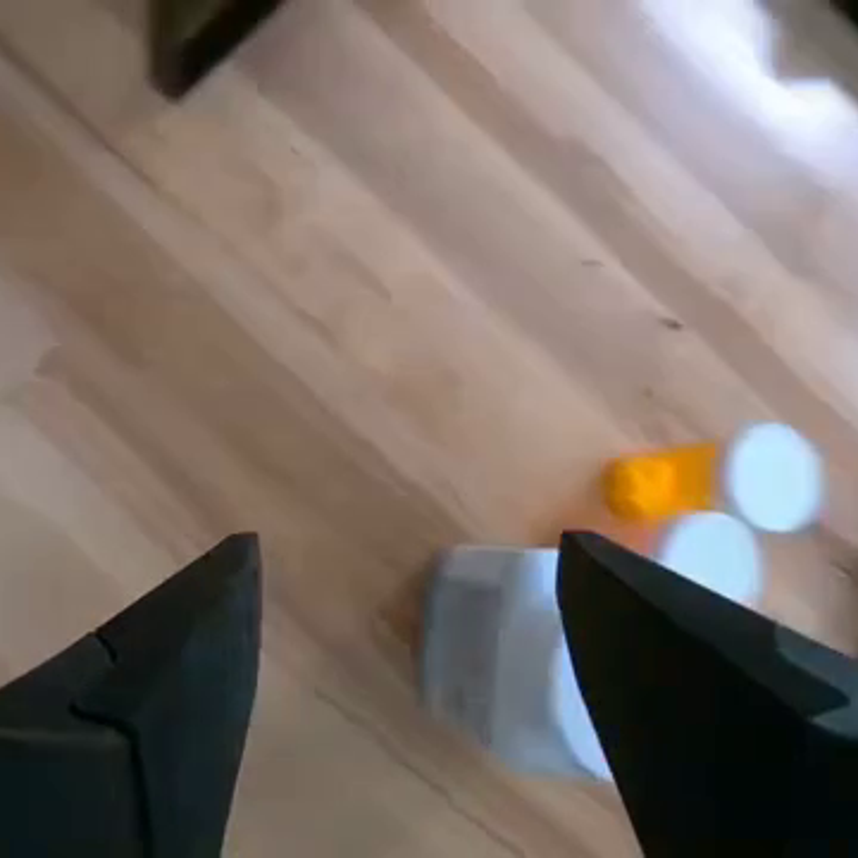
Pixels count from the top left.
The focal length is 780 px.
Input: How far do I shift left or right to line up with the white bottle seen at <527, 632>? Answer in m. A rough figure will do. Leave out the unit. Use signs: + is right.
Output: 0.03
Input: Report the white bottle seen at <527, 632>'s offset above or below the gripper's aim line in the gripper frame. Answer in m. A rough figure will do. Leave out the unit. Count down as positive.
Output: 0.04
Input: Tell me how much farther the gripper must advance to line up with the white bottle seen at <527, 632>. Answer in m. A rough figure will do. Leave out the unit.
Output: 0.04
